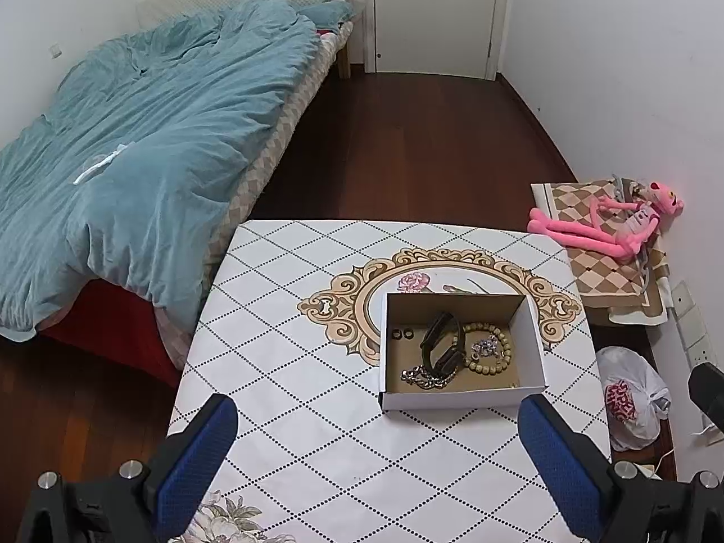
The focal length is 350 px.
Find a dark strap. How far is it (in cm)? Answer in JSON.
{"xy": [452, 359], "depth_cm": 38.7}
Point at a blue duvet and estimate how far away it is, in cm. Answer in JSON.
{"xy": [118, 186], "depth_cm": 39.1}
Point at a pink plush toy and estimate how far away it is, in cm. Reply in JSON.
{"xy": [639, 227], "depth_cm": 72.0}
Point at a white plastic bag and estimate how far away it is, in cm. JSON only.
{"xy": [636, 394], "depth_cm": 63.0}
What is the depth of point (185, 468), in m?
0.07
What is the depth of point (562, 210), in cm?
90.6
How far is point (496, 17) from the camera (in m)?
1.62
